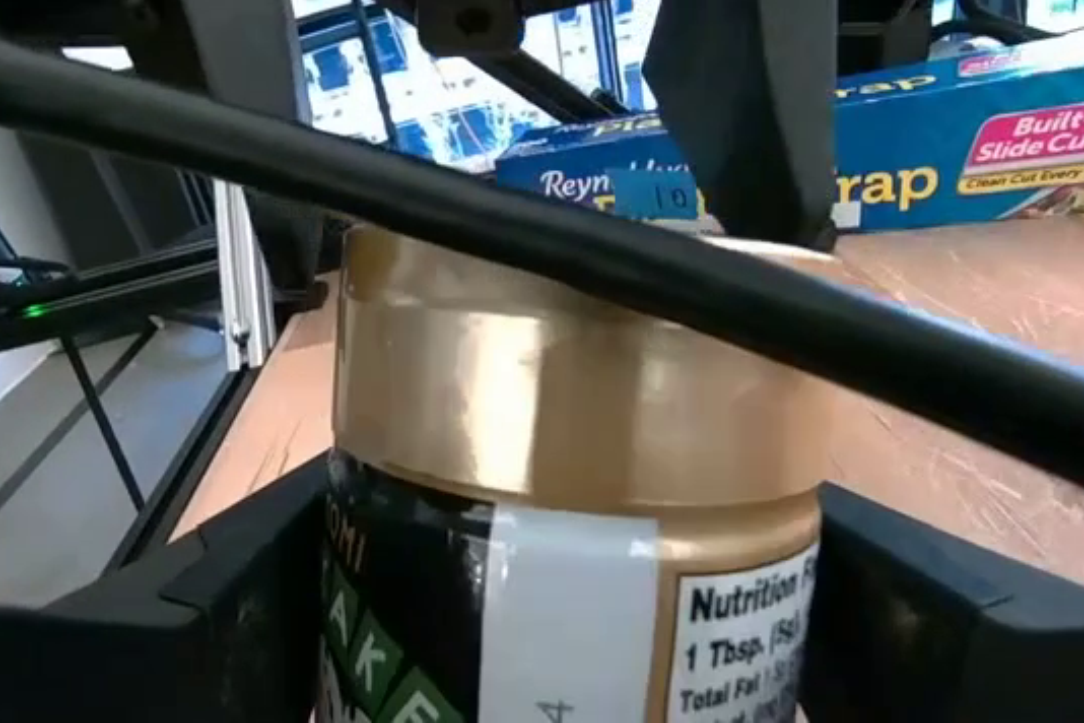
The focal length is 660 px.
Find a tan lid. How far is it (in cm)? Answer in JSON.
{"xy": [530, 397], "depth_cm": 6.2}
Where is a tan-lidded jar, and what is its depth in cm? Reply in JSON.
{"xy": [579, 459], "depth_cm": 6.2}
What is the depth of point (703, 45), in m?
0.098
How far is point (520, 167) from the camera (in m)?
0.332
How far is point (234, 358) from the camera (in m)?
0.337
